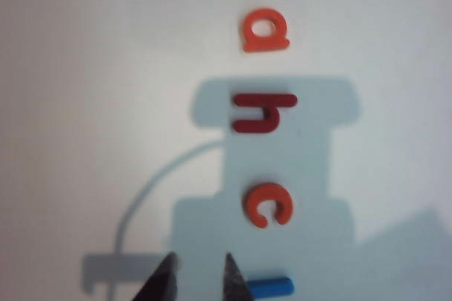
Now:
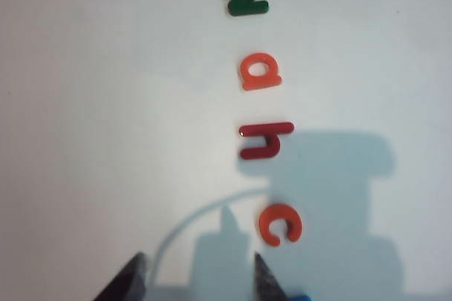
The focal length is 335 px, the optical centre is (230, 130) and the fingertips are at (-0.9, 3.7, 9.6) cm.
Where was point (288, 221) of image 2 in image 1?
[278, 202]
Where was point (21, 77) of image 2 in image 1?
out of view
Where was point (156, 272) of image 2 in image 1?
[123, 238]
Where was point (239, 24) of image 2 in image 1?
out of view
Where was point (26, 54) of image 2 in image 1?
out of view
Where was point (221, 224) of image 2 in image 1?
[203, 193]
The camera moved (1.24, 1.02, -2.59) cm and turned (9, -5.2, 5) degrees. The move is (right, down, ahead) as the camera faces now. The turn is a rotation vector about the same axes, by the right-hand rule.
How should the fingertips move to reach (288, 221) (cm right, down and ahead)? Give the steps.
Same point in image 1: (278, 202)
Lens distortion: small
Without the rotation = (278, 202) rotated by (-9, 5.2, -5) degrees = (322, 255)
Disparity in x = 322 - 288 = 34 px
Pixels from centre = 322 - 230 = 92 px
Depth = (focal length * move right - pixels from centre * move ahead) / disparity = (335 * 1.24 - 92 * (-2.59)) / 34 = (415.4 - (-238.28)) / 34 = 653.68 / 34 = 19.2 cm
Right of the camera = (x - centre x) * depth / focal length = (288 - 230) * 19.2 / 335 = 3.3 cm
Down from the camera = (y - centre y) * depth / focal length = (221 - 130) * 19.2 / 335 = 5.2 cm
From the fingertips = (right, down, depth) - fingertips = (3.3, 5.2, 19.2) - (-0.9, 3.7, 9.6) = (4.2, 1.5, 9.6) cm
Would the fingertips close on that exact spot? no
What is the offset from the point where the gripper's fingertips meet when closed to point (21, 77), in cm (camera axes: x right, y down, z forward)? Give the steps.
Same point in image 1: out of view, so can't triangulate
Estimated depth: about 22.3 cm
Right of the camera = (x - centre x) * depth / focal length = (21 - 230) * 22.3 / 335 = -13.9 cm
Down from the camera = (y - centre y) * depth / focal length = (77 - 130) * 22.3 / 335 = -3.5 cm
From the fingertips = (right, down, depth) - fingertips = (-13.9, -3.5, 22.3) - (-0.9, 3.7, 9.6) = (-13.0, -7.2, 12.7) cm
Would the fingertips close on that exact spot? no
